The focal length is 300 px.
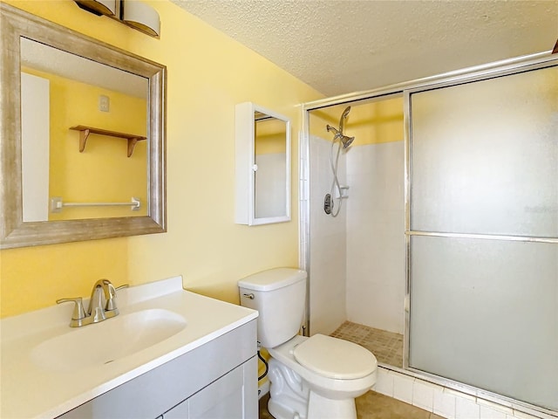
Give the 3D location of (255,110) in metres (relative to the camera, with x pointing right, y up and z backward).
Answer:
(-0.14, 0.57, -1.72)

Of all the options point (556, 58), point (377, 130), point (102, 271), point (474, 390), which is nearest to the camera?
point (102, 271)

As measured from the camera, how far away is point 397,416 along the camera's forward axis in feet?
5.83

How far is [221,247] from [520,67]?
1.81 meters

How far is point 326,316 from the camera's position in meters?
2.63

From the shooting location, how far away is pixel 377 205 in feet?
9.21

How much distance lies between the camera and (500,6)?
1.42m

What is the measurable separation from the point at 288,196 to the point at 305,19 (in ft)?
3.49

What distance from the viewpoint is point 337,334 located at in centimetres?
271

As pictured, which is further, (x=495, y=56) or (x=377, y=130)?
(x=377, y=130)

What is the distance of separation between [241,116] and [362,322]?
2257mm

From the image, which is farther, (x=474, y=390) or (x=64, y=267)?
(x=474, y=390)

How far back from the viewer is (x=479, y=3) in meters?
1.41

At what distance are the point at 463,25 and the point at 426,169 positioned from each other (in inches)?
30.2

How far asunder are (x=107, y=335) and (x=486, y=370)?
194 cm

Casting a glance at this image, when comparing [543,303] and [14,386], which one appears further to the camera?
[543,303]

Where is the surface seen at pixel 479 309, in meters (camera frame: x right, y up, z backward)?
(1.14, -0.57, -1.71)

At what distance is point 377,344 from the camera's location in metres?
2.50

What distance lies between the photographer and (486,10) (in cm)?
146

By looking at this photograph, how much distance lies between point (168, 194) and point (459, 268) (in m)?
1.65

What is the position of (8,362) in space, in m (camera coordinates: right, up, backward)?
(-0.73, -0.41, -0.80)

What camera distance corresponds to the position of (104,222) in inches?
44.1

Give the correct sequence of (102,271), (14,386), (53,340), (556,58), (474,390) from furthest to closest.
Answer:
1. (474,390)
2. (556,58)
3. (102,271)
4. (53,340)
5. (14,386)
